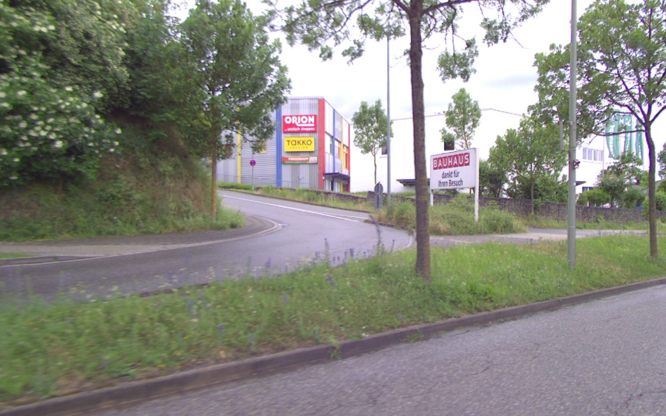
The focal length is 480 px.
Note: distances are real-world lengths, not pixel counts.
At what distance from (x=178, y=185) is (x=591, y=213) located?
2586 cm

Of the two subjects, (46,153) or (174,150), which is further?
(174,150)

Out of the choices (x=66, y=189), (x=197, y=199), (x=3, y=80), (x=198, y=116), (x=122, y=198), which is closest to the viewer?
(x=3, y=80)

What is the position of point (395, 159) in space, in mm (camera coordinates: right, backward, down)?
(5804, -44008, -4325)

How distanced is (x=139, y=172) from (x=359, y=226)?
318 inches

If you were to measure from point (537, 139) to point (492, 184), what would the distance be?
511cm

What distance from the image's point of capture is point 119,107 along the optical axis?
16.2 meters

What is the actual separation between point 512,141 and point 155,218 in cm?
2002

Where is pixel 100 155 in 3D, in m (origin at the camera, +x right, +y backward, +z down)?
(-6.77, -14.55, -1.46)

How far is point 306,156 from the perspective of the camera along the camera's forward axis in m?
52.3

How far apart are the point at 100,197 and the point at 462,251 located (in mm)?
10336

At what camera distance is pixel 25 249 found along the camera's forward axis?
10.3 m

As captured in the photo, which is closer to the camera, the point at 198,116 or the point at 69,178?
the point at 69,178

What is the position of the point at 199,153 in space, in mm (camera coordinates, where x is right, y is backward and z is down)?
(-4991, -18391, -1953)

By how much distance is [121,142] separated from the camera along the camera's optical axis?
15.3 m

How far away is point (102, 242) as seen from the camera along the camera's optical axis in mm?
12000

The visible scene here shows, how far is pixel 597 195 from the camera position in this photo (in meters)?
34.1

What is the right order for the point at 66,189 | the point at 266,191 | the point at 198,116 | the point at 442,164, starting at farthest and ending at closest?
the point at 266,191, the point at 442,164, the point at 198,116, the point at 66,189

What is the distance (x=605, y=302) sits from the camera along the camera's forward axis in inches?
328

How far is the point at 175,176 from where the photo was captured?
54.4ft

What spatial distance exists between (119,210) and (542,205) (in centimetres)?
2263

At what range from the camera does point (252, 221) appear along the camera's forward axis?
20.1 m

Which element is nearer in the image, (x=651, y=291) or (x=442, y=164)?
(x=651, y=291)
